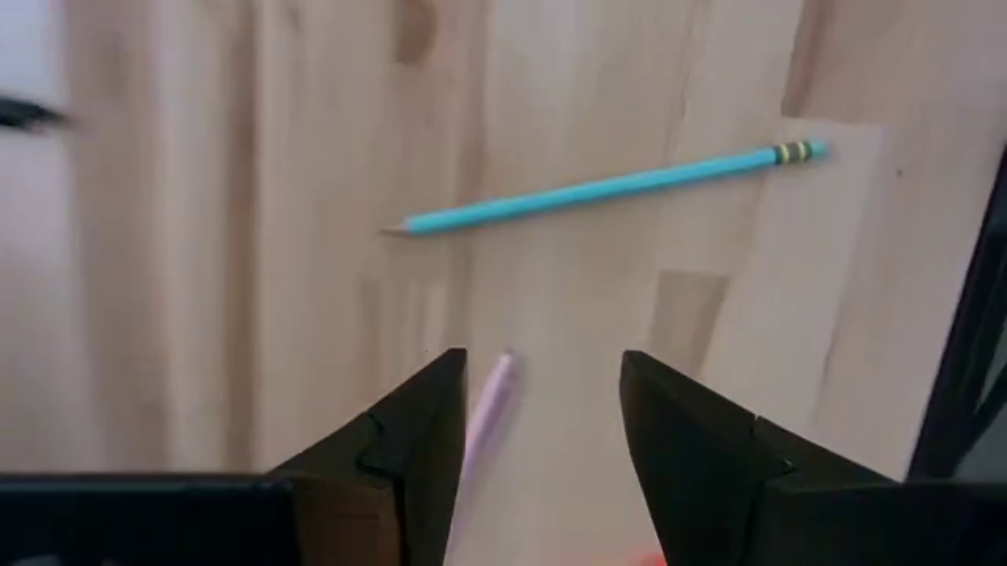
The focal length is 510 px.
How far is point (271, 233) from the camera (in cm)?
22.8
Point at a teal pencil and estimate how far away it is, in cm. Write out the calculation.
Pixel: (491, 211)
Endpoints: (388, 231), (826, 146)
Span in pixels = √((826 − 388)² + (231 − 146)²) = 446 px
Real span ≈ 19.0 cm
Depth = focal length × real span ÷ span in pixels = 510 × 19.0 ÷ 446 = 21.7 cm
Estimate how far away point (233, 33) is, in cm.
21.0
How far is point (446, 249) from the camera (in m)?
0.226
